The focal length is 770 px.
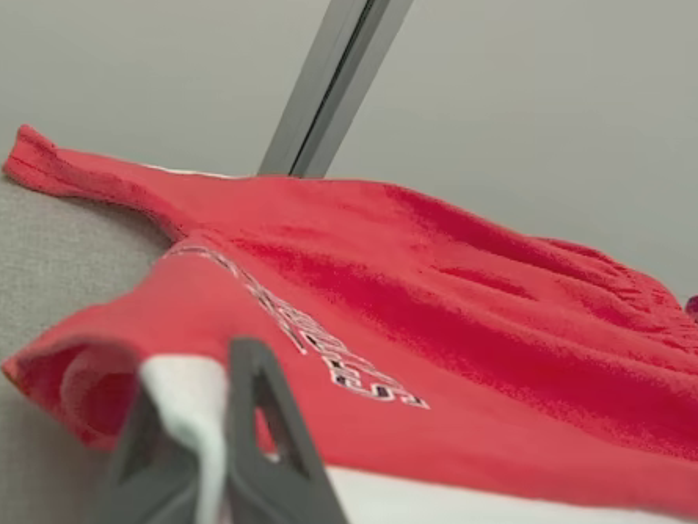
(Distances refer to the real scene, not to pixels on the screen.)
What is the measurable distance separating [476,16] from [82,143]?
1.132 ft

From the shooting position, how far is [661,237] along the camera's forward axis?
0.873m

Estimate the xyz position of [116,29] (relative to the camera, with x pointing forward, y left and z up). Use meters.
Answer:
(0.583, 0.180, 0.181)

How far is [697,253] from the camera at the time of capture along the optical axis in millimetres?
902

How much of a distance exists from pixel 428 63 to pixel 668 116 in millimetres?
256

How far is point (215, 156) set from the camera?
2.184ft

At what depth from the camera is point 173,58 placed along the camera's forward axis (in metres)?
0.609

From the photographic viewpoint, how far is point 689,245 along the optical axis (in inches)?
35.02

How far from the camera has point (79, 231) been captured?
11.14 inches

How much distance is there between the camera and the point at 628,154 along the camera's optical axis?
2.609ft

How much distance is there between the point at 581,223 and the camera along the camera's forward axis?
2.721 feet

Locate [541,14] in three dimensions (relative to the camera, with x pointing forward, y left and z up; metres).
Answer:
(0.685, -0.158, 0.206)

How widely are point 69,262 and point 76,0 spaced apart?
0.376 m

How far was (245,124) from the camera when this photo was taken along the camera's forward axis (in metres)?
0.659

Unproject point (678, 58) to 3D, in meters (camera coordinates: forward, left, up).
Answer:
(0.748, -0.292, 0.182)

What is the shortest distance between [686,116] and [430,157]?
0.252 meters
